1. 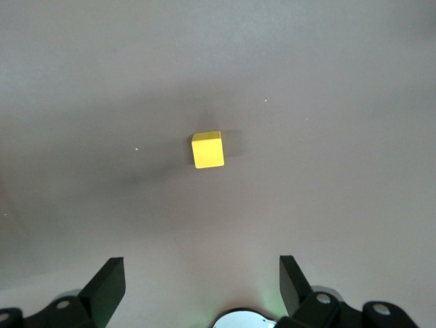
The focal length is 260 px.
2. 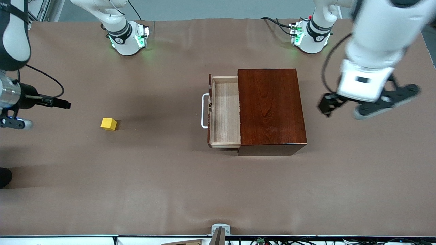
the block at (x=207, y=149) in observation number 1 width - 51 mm
